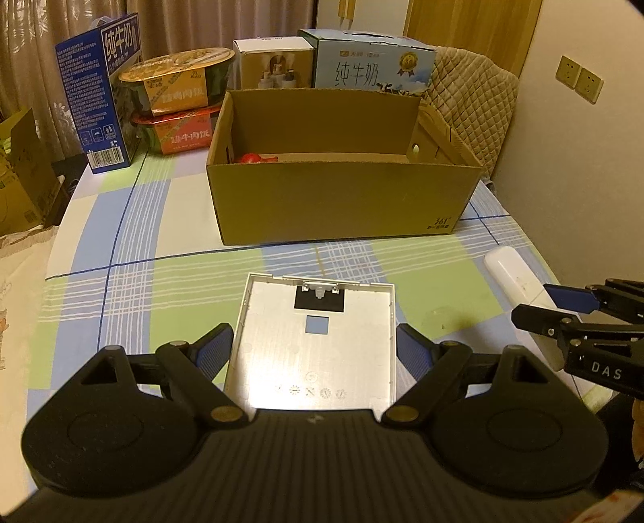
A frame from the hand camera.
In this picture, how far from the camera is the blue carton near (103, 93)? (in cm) approximately 35 cm
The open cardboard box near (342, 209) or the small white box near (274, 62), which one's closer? the open cardboard box
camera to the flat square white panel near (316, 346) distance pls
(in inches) approximately 6 in
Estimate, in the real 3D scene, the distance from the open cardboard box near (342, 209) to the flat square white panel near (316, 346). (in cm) approximately 23 cm
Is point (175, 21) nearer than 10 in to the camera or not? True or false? false
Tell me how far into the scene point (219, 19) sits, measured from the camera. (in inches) approximately 40 in
